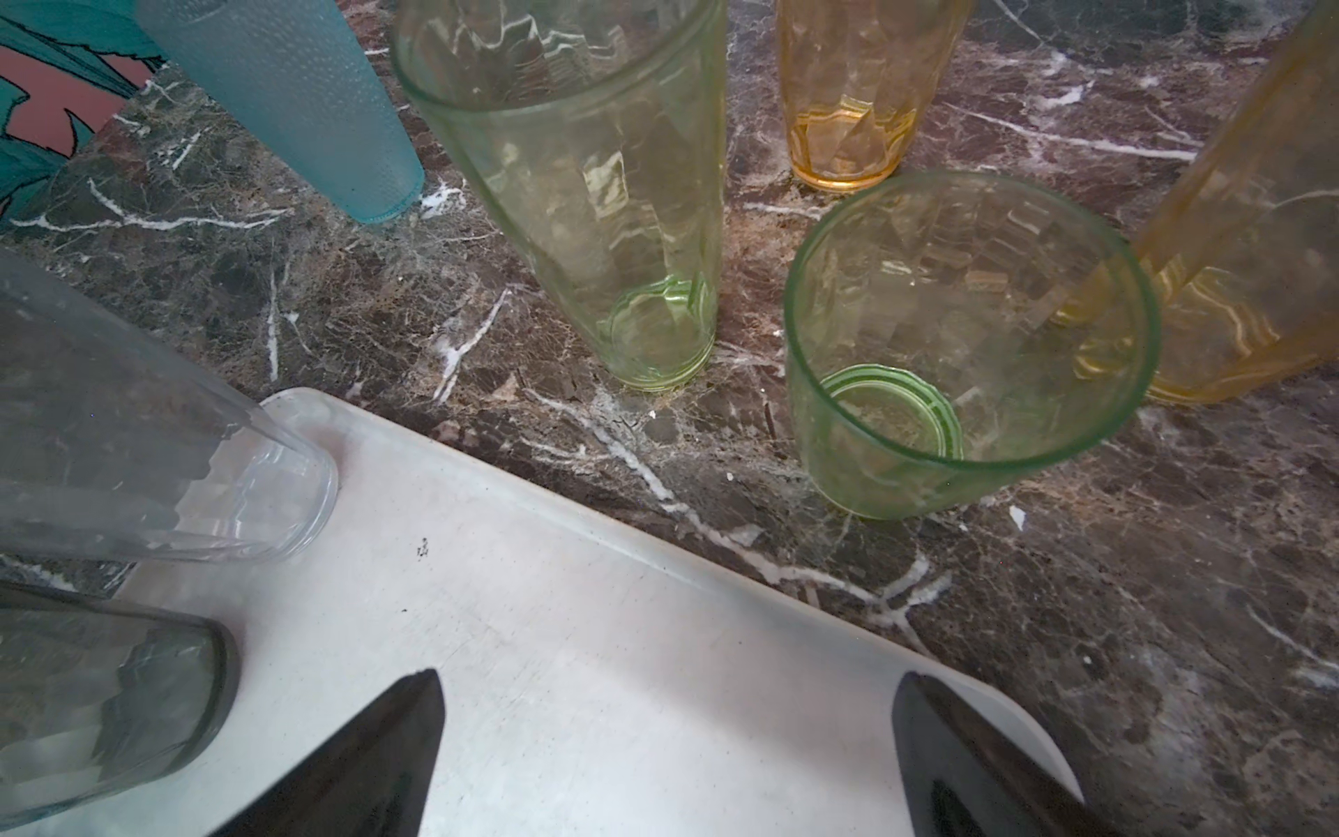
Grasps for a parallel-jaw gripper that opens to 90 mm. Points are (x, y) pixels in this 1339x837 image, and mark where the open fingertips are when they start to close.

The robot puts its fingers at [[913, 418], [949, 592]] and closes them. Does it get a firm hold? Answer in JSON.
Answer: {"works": true}

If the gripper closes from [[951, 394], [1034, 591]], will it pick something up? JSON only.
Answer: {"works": true}

